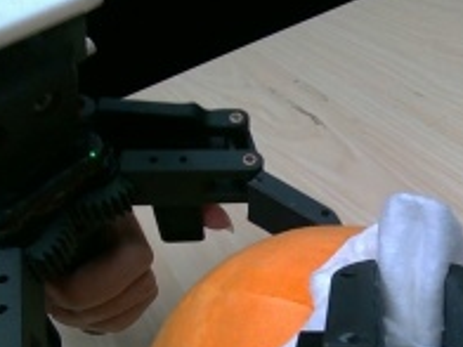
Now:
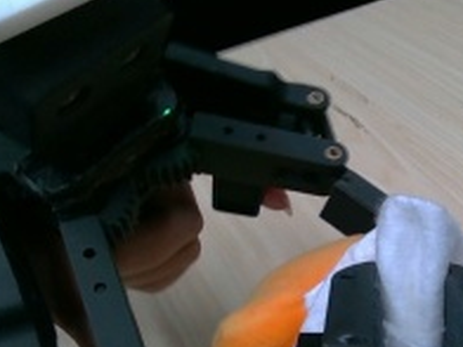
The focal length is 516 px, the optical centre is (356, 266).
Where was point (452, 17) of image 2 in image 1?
[411, 13]
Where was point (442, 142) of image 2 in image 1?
[395, 131]
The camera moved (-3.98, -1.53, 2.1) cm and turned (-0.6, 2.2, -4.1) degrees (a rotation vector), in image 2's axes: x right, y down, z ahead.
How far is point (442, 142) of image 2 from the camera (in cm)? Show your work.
Same point in image 1: (395, 131)
Lens distortion: small
Without the rotation = (395, 131) rotated by (0.6, -2.2, 4.1) degrees = (385, 128)
Disparity in x = 385 - 442 = -57 px
Pixels from centre = 385 - 356 = 29 px
Depth = (focal length × move right - pixels from centre × move ahead) / disparity = (516 × (-3.98) - 29 × 2.1) / (-57) = (-2053.68 - 60.9) / (-57) = -2114.58 / (-57) = 37.1 cm
